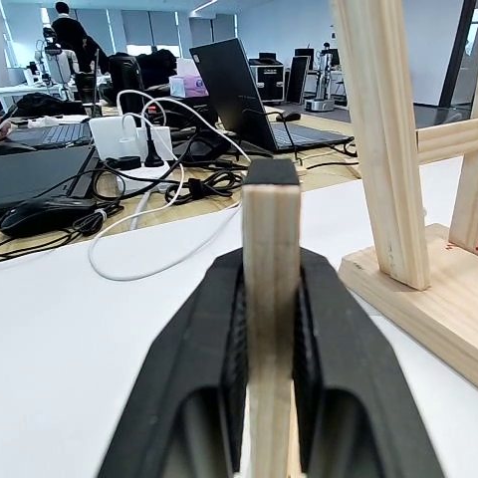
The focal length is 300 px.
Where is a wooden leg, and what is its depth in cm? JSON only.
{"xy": [371, 39], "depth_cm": 16.3}
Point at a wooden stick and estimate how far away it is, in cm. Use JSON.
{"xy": [272, 186], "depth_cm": 6.7}
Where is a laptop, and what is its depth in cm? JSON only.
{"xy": [230, 80], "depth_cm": 72.0}
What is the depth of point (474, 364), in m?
0.194
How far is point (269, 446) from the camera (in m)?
0.096
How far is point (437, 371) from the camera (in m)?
0.208
